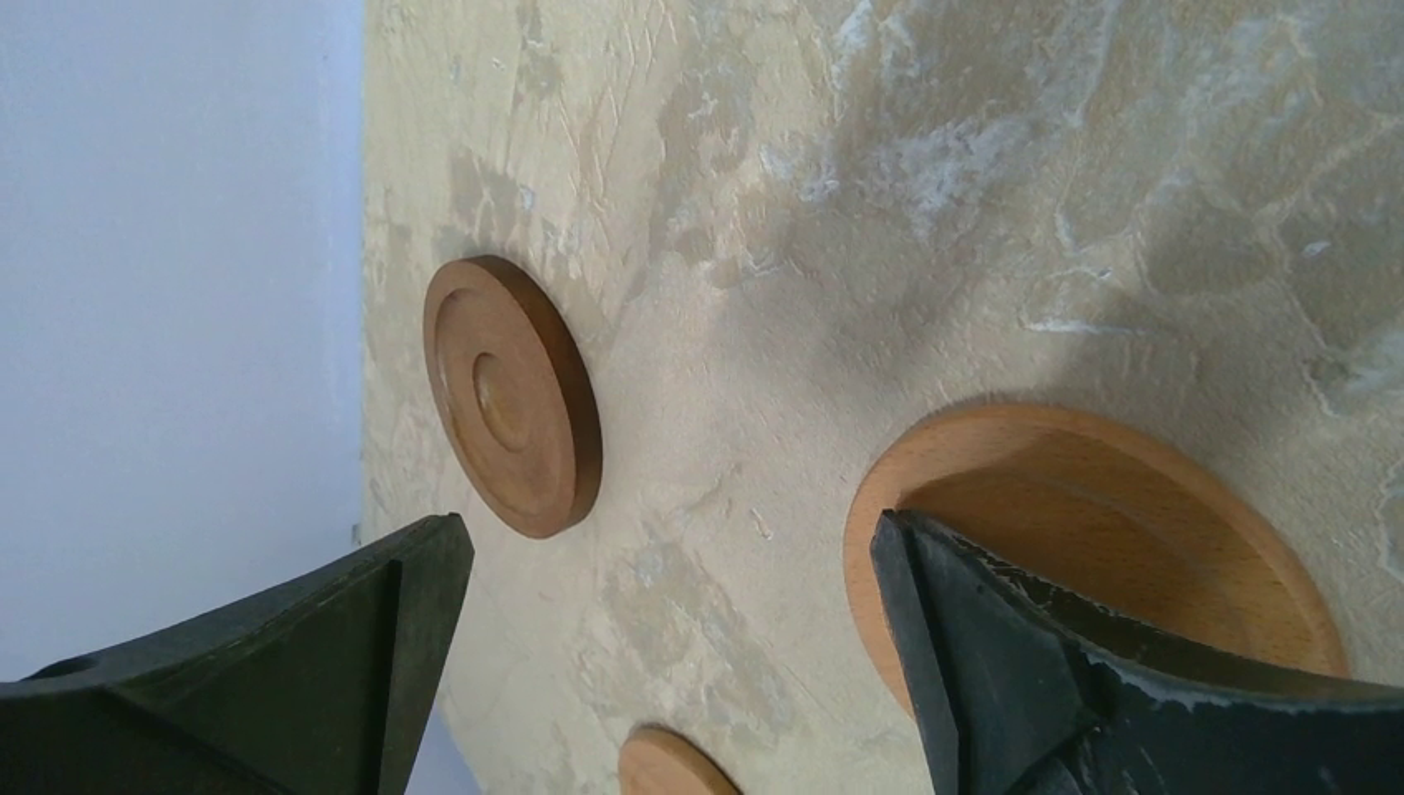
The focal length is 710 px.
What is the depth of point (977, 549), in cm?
11.5
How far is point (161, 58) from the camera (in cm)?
27.3
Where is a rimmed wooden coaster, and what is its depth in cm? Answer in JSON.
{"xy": [509, 381], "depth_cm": 26.4}
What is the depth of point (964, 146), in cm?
12.4
